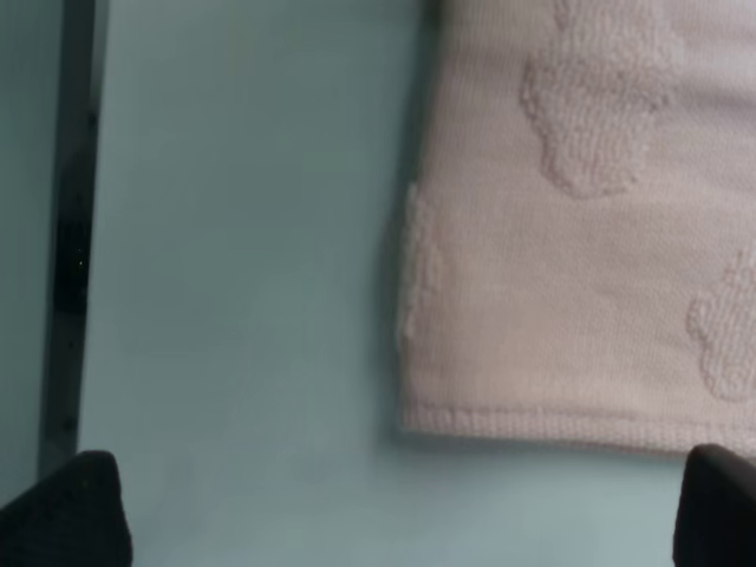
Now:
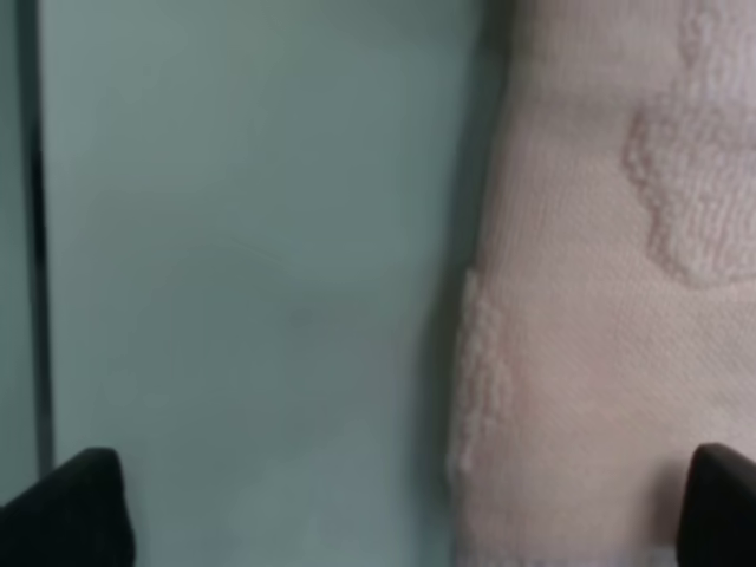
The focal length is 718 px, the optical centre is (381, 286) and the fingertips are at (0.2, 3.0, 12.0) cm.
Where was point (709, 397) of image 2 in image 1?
[596, 288]
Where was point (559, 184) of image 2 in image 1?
[474, 115]
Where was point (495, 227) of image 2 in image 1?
[429, 148]
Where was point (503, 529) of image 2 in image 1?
[438, 383]
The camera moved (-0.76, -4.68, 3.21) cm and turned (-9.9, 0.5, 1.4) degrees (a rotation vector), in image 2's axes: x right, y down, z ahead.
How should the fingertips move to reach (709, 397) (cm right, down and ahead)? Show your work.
In image 1: (596, 288)
Lens distortion: small
Without the rotation = (596, 288) rotated by (9.9, -0.5, -1.4) degrees = (591, 158)
Parallax in y = 158 - 397 = -239 px
Pixels from centre = 158 - 286 = -128 px
Depth = (focal length * move down - pixels from centre * move ahead) / parallax = (718 * (-4.68) - (-128) * 3.21) / (-239) = (-3360.24 - (-410.88)) / (-239) = -2949.36 / (-239) = 12.3 cm
Right of the camera = (x - centre x) * depth / focal length = (709 - 381) * 12.3 / 718 = 5.6 cm
Down from the camera = (y - centre y) * depth / focal length = (397 - 286) * 12.3 / 718 = 1.9 cm
Offset = (right, down, depth) - fingertips = (5.6, 1.9, 12.3) - (0.2, 3.0, 12.0) = (5.4, -1.1, 0.3) cm
Between the fingers? no
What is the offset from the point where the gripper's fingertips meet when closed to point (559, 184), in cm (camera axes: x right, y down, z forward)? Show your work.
In image 1: (474, 115)
Lens distortion: small
Without the rotation = (474, 115) rotated by (9.9, -0.5, -1.4) degrees = (467, -25)
Parallax in y = -25 - 184 = -209 px
Pixels from centre = -25 - 286 = -311 px
Depth = (focal length * move down - pixels from centre * move ahead) / parallax = (718 * (-4.68) - (-311) * 3.21) / (-209) = (-3360.24 - (-998.31)) / (-209) = -2361.93 / (-209) = 11.3 cm
Right of the camera = (x - centre x) * depth / focal length = (559 - 381) * 11.3 / 718 = 2.8 cm
Down from the camera = (y - centre y) * depth / focal length = (184 - 286) * 11.3 / 718 = -1.6 cm
Offset = (right, down, depth) - fingertips = (2.8, -1.6, 11.3) - (0.2, 3.0, 12.0) = (2.6, -4.6, -0.7) cm
Between the fingers? no
